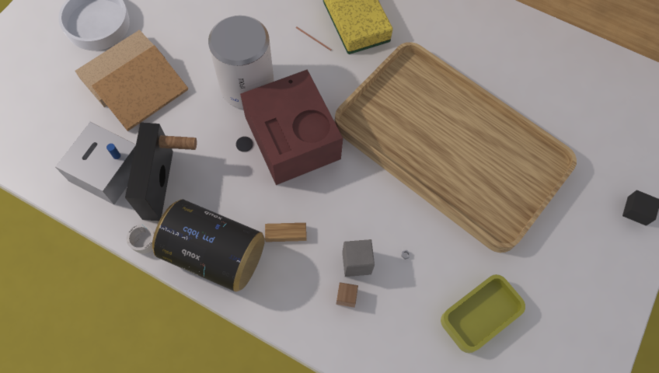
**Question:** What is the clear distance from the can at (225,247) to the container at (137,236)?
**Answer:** approx. 1.4 cm

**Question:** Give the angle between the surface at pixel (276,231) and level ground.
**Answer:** approx. 0 deg

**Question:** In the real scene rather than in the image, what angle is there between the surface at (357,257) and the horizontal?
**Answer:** approx. 0 deg

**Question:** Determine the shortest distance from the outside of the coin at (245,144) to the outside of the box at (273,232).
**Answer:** approx. 10.8 cm

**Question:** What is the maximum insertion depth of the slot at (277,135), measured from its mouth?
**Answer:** approx. 0.4 cm

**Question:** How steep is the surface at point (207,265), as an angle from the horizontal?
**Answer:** approx. 48 deg

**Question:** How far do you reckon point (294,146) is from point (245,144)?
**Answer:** approx. 9.3 cm

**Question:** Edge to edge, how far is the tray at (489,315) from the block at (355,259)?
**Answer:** approx. 9.6 cm

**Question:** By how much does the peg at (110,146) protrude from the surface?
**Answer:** approx. 2.4 cm

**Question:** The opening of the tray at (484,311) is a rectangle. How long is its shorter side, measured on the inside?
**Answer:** approx. 4.6 cm

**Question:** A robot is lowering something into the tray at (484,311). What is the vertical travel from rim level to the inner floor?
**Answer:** approx. 1.3 cm

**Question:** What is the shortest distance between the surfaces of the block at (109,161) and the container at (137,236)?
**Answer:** approx. 5.0 cm

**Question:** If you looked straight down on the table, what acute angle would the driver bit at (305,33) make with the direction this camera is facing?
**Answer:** approx. 56 deg

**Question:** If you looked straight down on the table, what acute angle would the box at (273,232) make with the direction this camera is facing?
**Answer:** approx. 84 deg

